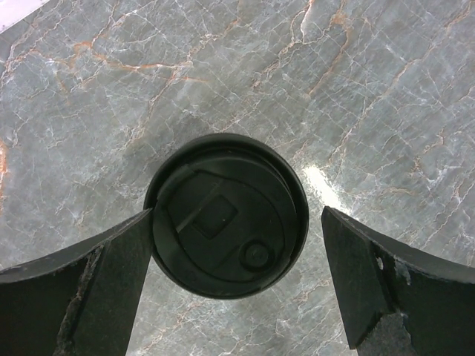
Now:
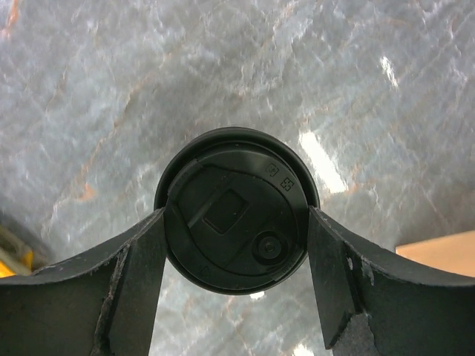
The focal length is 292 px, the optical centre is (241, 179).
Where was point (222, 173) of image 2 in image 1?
moved
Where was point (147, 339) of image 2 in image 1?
on the gripper
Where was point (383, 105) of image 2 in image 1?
hidden
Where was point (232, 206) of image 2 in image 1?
moved
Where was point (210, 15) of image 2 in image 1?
hidden
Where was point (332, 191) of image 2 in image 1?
out of view
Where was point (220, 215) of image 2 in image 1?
moved
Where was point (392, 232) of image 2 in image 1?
out of view
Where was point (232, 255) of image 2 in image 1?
moved
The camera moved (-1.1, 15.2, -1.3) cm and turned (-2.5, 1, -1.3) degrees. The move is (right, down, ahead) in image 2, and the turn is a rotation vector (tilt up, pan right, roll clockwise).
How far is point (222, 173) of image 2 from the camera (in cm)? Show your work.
In image 1: it moved, so can't triangulate
Depth by eye ≈ 14.0 cm
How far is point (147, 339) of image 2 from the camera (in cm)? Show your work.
In image 1: it moves with the camera, so can't triangulate
Depth by eye ≈ 11.1 cm
